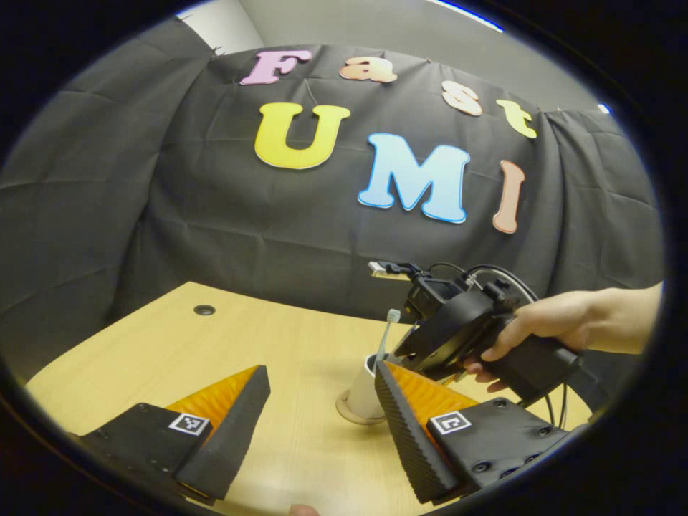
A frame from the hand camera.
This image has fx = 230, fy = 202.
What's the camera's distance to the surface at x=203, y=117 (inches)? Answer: about 27.5in
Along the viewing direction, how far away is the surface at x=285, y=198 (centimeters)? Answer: about 75.6cm
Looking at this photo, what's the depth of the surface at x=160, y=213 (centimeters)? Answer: about 71.7cm
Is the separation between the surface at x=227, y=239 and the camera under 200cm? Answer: yep
